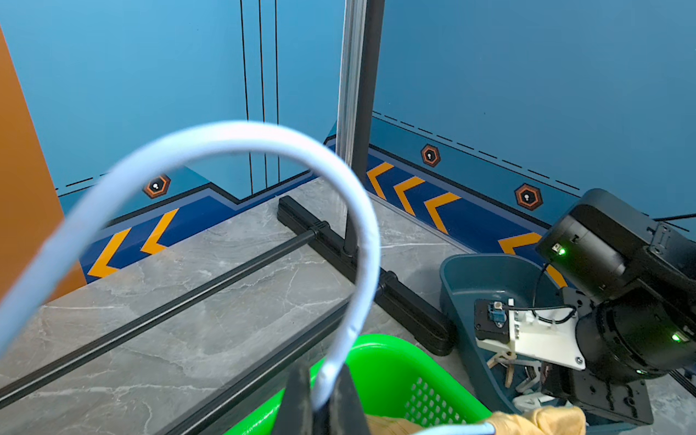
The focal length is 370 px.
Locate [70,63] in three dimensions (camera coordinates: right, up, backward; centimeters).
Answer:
(-35.9, 18.5, -43.6)

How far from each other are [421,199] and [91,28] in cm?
66.9

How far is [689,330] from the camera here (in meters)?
0.28

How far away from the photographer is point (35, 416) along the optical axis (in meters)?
0.41

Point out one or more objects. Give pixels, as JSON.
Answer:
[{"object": "pale blue hanger", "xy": [204, 137]}]

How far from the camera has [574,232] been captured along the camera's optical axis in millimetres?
312

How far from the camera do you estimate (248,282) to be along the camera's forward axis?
1.972 ft

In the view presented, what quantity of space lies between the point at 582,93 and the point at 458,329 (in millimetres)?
375

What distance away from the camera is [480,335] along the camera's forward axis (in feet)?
1.27

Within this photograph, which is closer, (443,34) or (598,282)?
(598,282)

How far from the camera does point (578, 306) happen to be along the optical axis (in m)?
0.40

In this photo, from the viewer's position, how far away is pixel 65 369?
0.44 m

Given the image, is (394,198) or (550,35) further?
(394,198)

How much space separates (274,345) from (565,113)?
544 millimetres

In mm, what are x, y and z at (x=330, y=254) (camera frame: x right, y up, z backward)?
(-34, -57, -650)

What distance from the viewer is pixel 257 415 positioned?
1.133 ft

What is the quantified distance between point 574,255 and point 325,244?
40.6cm
